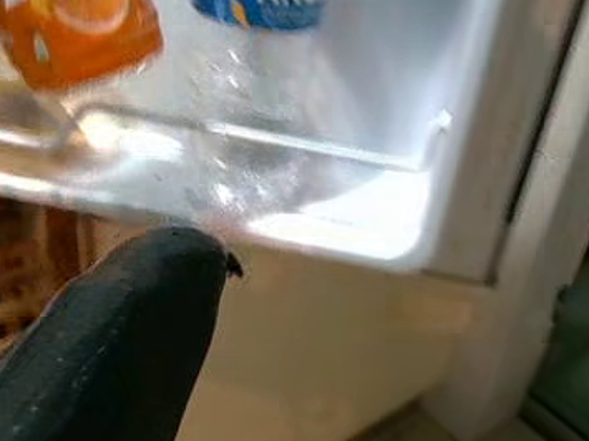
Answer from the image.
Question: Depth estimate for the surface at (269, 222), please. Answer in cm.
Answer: approximately 32.1 centimetres

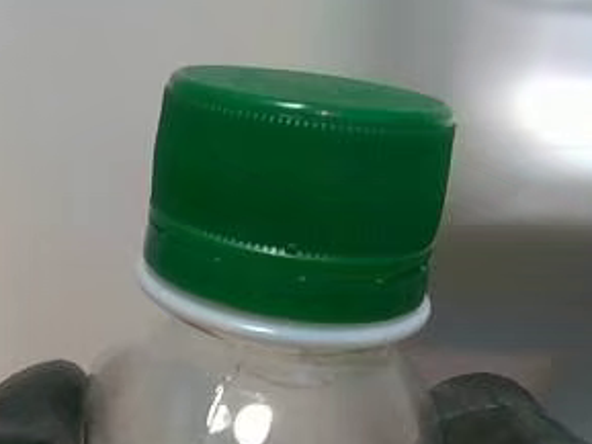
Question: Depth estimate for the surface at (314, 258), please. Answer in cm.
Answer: approximately 7.1 centimetres

